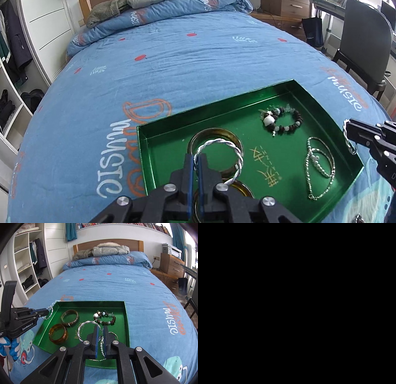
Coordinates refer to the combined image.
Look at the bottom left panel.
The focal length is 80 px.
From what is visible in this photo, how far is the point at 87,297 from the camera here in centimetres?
37.5

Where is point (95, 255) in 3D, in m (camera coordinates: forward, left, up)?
(1.016, 0.084, 0.838)

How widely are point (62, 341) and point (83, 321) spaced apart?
10.2 centimetres

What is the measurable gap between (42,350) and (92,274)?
0.687m

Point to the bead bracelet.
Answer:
(105,317)

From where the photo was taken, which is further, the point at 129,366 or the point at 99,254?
the point at 99,254

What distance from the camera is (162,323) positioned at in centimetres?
21.3

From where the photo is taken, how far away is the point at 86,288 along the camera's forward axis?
45.4 cm

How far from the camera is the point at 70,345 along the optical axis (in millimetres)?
194

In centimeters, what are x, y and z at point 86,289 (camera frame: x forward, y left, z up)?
(44.2, 8.8, 10.5)

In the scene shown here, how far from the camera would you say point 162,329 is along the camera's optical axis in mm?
193

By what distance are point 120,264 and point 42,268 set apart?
1484 mm

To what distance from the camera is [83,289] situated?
451mm

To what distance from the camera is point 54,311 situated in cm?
29.9

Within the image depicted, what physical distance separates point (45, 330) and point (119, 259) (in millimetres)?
1223

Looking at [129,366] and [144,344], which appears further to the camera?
[144,344]

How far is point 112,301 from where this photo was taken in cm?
27.9

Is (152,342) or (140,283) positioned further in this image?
(140,283)
